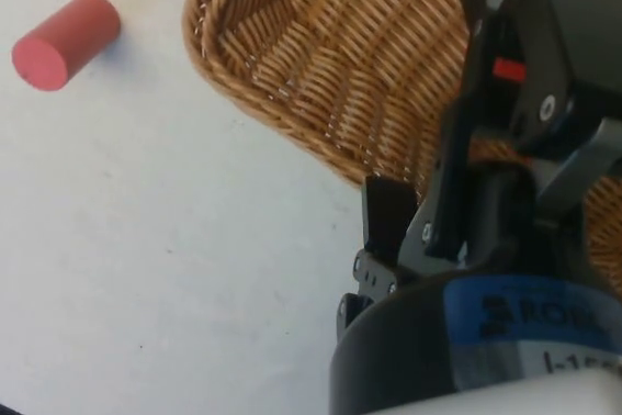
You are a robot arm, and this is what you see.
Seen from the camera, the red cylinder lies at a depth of 32.5cm.
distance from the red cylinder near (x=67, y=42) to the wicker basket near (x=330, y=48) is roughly 12.8cm
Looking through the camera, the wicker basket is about 34.4cm away.
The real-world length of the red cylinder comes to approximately 6.3cm.
